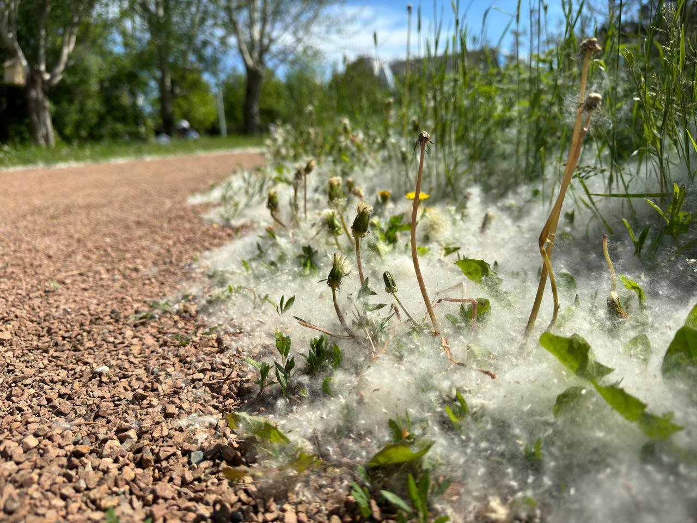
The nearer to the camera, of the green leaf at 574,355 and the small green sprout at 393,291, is the green leaf.
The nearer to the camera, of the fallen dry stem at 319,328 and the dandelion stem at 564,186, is the dandelion stem.
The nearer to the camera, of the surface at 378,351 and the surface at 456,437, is the surface at 456,437.
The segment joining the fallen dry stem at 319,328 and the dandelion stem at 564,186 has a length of 21.5 centimetres.
